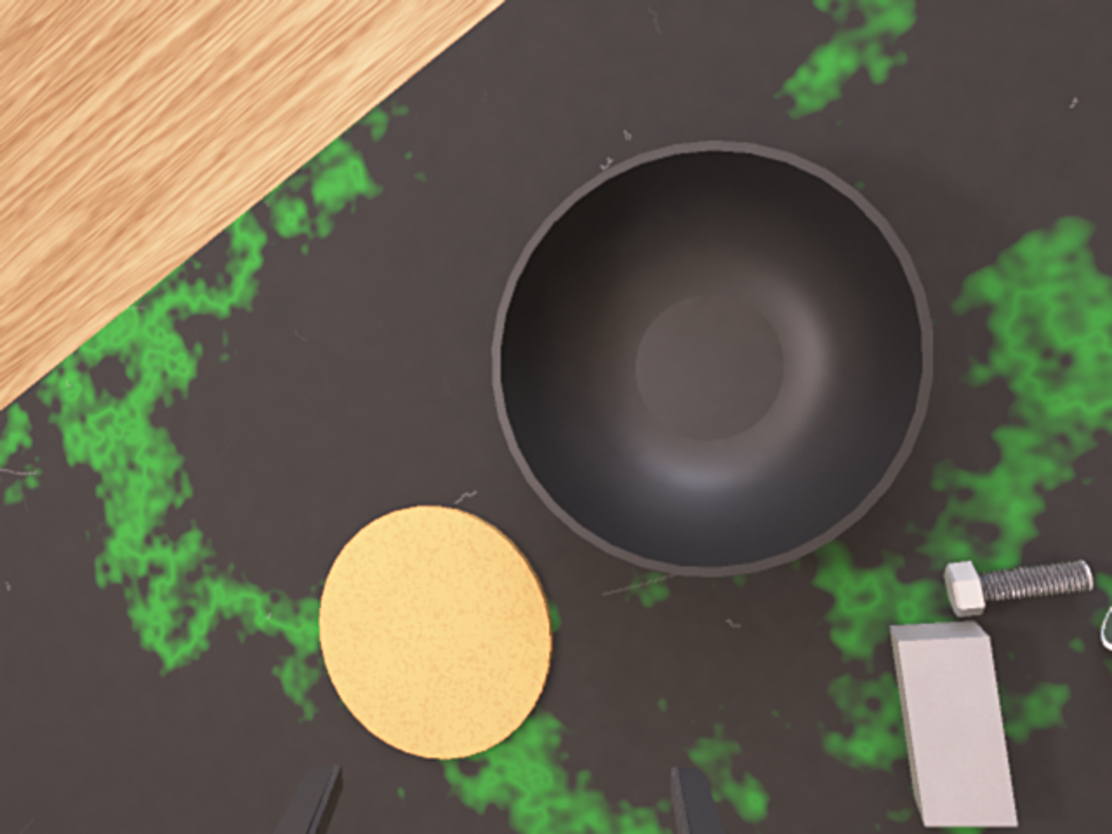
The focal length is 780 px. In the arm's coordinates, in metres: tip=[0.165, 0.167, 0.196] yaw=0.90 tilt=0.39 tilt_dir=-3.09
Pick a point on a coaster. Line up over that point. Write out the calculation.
Coaster: at (436, 631)
Going straight down, the gripper lands at: (660, 571)
Offset right in the picture ~ -0.092 m
Offset up in the picture ~ -0.029 m
Picture right, in the arm's axes = (cos(yaw), sin(yaw)) = (cos(0.90), sin(0.90)) = (0.622, 0.783)
Picture up, in the arm's axes = (-sin(yaw), cos(yaw)) = (-0.783, 0.622)
Move = offset right * picture right + offset up * picture up = -0.092 * (0.622, 0.783) + (-0.029) * (-0.783, 0.622) = (-0.035, -0.090) m
Goal = tip + move = (0.165, 0.167) + (-0.035, -0.090) = (0.130, 0.077) m
Distance to move = sqrt((-0.035)**2 + (-0.090)**2) = 0.097 m
Lined up before moving (within 0.02 m)? 0.097 >= 0.02, so no
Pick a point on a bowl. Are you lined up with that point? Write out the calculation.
Bowl: at (713, 358)
Going straight down, the gripper lands at: (660, 571)
Offset right in the picture ~ 0.020 m
Offset up in the picture ~ 0.081 m
Picture right, in the arm's axes = (cos(yaw), sin(yaw)) = (cos(0.90), sin(0.90)) = (0.622, 0.783)
Picture up, in the arm's axes = (-sin(yaw), cos(yaw)) = (-0.783, 0.622)
Move = offset right * picture right + offset up * picture up = 0.020 * (0.622, 0.783) + 0.081 * (-0.783, 0.622) = (-0.051, 0.066) m
Goal = tip + move = (0.165, 0.167) + (-0.051, 0.066) = (0.114, 0.233) m
Distance to move = sqrt((-0.051)**2 + 0.066**2) = 0.083 m
Lined up (within 0.02 m)? 0.083 >= 0.02, so no
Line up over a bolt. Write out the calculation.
Bolt: at (1012, 584)
Going straight down, the gripper lands at: (660, 571)
Offset right in the picture ~ 0.117 m
Offset up in the picture ~ 0.004 m
Picture right, in the arm's axes = (cos(yaw), sin(yaw)) = (cos(0.90), sin(0.90)) = (0.622, 0.783)
Picture up, in the arm's axes = (-sin(yaw), cos(yaw)) = (-0.783, 0.622)
Move = offset right * picture right + offset up * picture up = 0.117 * (0.622, 0.783) + 0.004 * (-0.783, 0.622) = (0.070, 0.094) m
Goal = tip + move = (0.165, 0.167) + (0.070, 0.094) = (0.235, 0.261) m
Distance to move = sqrt(0.070**2 + 0.094**2) = 0.117 m
Lined up before moving (within 0.02 m)? 0.117 >= 0.02, so no
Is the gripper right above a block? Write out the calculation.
Block: at (953, 725)
Going straight down, the gripper lands at: (660, 571)
Offset right in the picture ~ 0.098 m
Offset up in the picture ~ -0.041 m
Picture right, in the arm's axes = (cos(yaw), sin(yaw)) = (cos(0.90), sin(0.90)) = (0.622, 0.783)
Picture up, in the arm's axes = (-sin(yaw), cos(yaw)) = (-0.783, 0.622)
Move = offset right * picture right + offset up * picture up = 0.098 * (0.622, 0.783) + (-0.041) * (-0.783, 0.622) = (0.093, 0.051) m
Goal = tip + move = (0.165, 0.167) + (0.093, 0.051) = (0.258, 0.218) m
Distance to move = sqrt(0.093**2 + 0.051**2) = 0.106 m
Lined up (within 0.02 m)? 0.106 >= 0.02, so no
